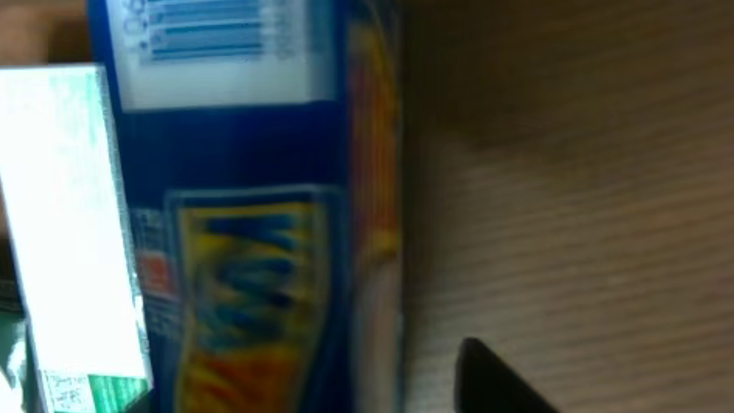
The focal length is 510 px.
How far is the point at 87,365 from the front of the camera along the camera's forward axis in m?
0.14

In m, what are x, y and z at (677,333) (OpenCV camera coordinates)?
(0.096, 0.039, 0.161)

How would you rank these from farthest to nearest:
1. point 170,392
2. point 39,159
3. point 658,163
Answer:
point 658,163 > point 39,159 > point 170,392

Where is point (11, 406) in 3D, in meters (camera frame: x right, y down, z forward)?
(-0.104, 0.059, 0.143)

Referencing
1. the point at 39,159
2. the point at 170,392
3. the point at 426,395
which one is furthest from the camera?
the point at 426,395

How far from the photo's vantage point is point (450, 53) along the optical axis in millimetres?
141

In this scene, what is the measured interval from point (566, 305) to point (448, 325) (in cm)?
3.7

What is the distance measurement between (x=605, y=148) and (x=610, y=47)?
0.03 m

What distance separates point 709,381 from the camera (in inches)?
6.51

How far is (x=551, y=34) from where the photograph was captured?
13.9cm

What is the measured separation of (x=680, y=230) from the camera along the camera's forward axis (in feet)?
0.50

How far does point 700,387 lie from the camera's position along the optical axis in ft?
0.55

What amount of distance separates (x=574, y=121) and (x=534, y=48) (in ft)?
0.08

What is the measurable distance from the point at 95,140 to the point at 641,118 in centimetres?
14.7

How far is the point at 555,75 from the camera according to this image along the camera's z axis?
0.14 meters

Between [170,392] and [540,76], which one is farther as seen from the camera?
[540,76]

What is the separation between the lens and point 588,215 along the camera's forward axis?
0.15 metres

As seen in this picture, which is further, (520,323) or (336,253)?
(520,323)

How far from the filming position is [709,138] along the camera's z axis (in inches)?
5.75

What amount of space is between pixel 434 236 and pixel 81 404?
0.374 feet

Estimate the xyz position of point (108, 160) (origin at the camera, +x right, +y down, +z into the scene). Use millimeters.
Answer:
(-65, -11, 122)

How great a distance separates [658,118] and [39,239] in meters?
0.17

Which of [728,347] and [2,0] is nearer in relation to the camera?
[2,0]
